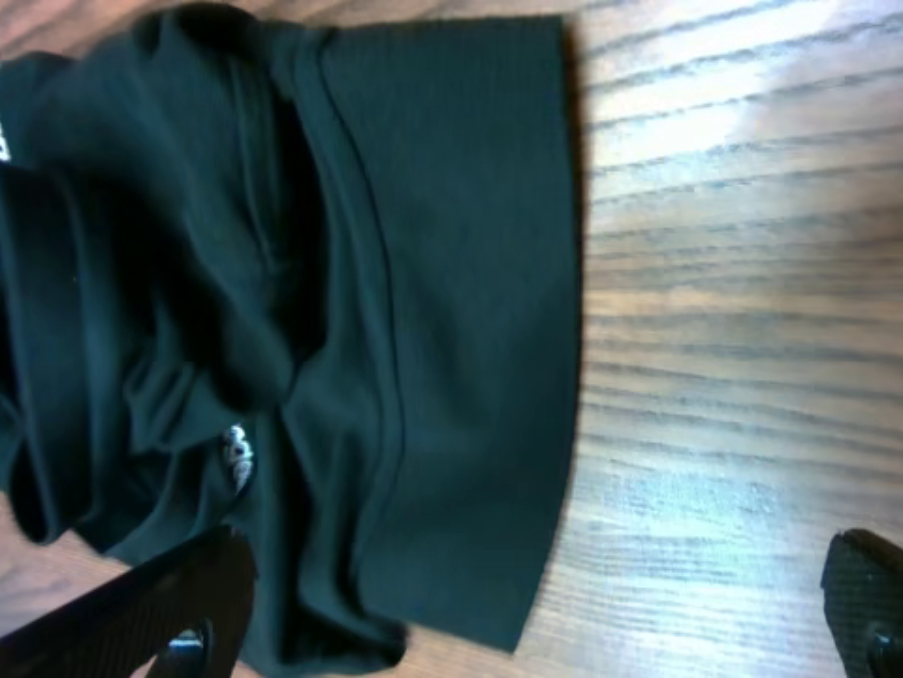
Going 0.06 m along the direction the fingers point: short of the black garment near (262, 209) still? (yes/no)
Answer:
Yes
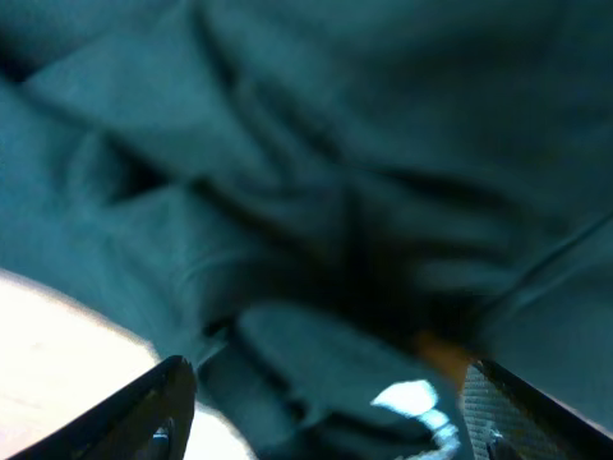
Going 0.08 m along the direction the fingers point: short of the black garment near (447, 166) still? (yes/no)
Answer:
No
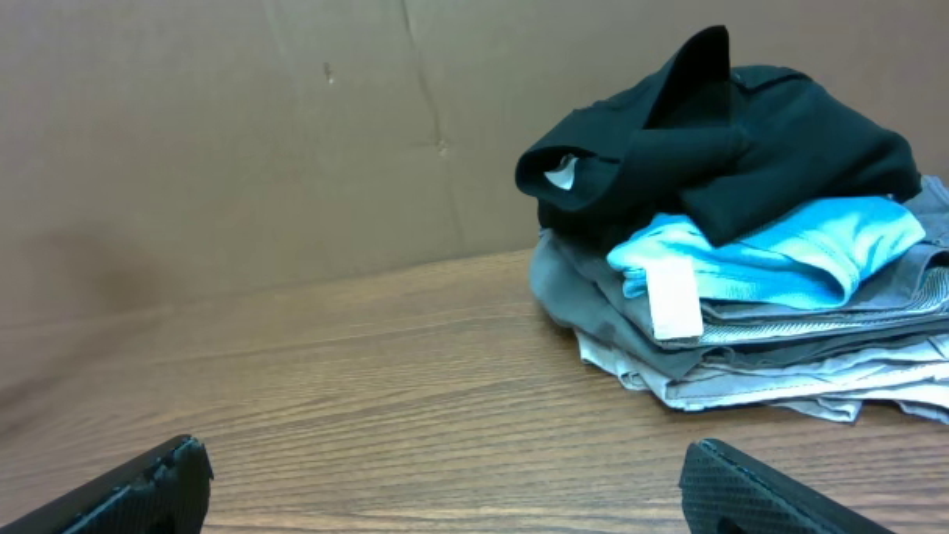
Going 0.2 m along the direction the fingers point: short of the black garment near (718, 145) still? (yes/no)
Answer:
Yes
